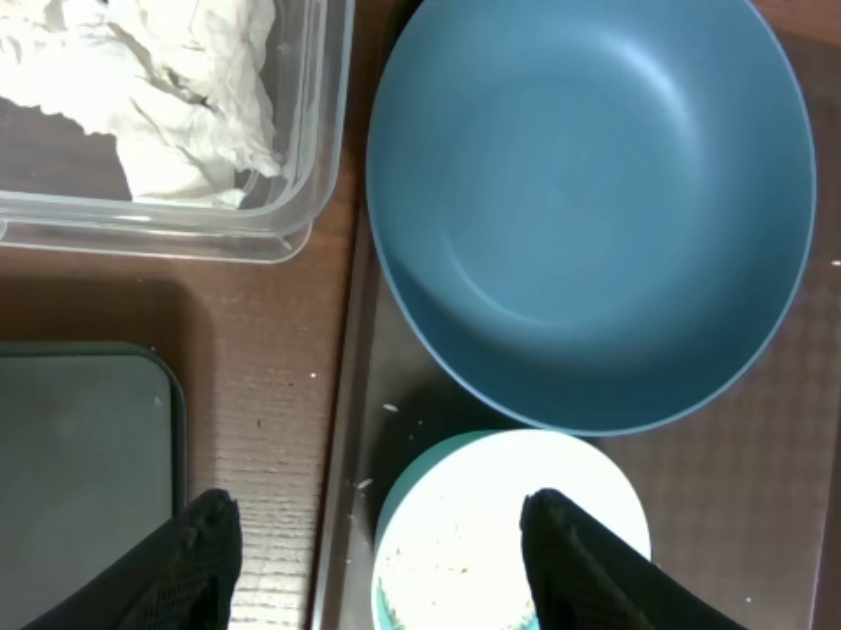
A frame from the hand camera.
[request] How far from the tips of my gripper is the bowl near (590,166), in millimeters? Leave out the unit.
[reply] 235
